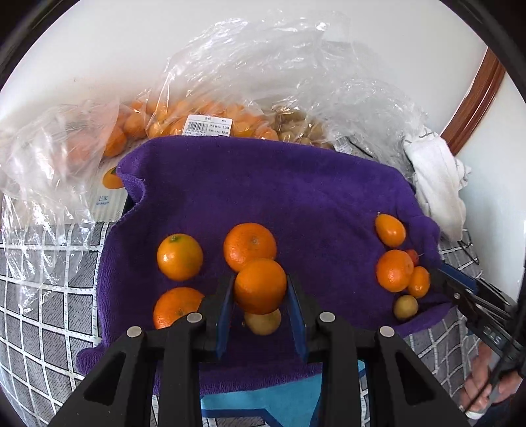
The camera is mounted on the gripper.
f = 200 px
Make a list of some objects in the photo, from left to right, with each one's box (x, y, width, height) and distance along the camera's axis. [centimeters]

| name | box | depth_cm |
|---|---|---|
| purple towel | [77, 136, 373, 258] | 20.8 |
| clear plastic bag | [139, 12, 286, 166] | 22.8 |

